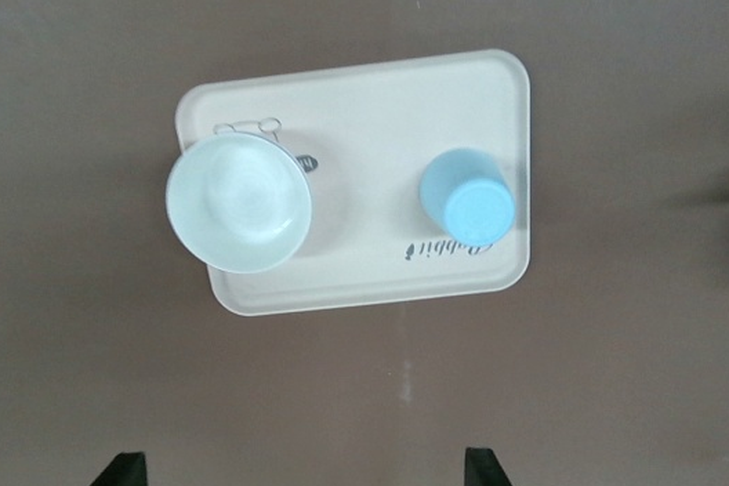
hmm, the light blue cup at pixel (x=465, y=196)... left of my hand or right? right
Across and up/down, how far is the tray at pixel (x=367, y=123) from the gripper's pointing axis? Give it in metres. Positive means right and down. (+0.032, -0.153)
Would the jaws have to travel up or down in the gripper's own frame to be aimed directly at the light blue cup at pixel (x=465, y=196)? up
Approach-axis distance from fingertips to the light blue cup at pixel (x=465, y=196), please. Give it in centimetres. 24.0
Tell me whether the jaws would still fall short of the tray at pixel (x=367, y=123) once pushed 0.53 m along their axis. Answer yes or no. No.
